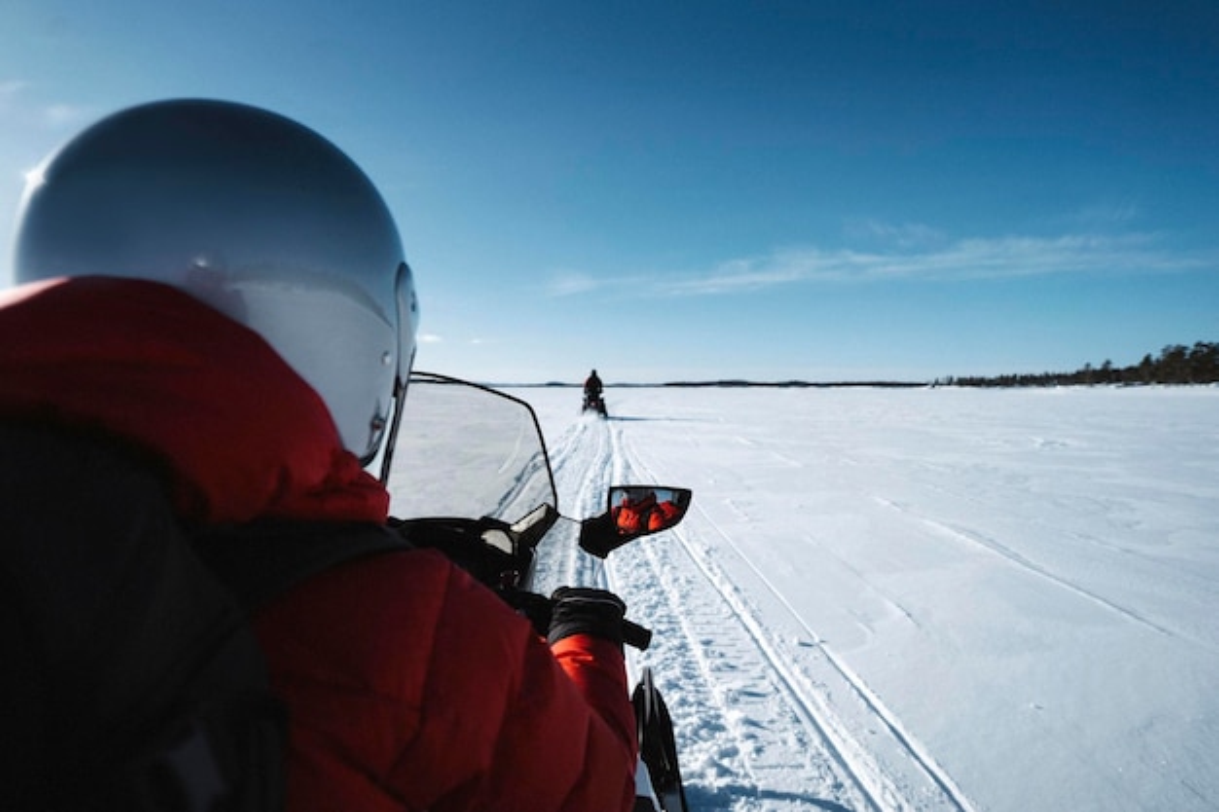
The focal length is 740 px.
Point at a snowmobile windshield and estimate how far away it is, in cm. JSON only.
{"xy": [468, 454], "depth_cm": 117.2}
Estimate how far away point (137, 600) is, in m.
0.343
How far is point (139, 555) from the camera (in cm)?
34.7
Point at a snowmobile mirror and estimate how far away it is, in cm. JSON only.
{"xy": [633, 516], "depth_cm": 99.7}
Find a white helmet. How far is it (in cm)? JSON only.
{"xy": [240, 240], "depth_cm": 53.8}
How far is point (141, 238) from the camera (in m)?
0.517
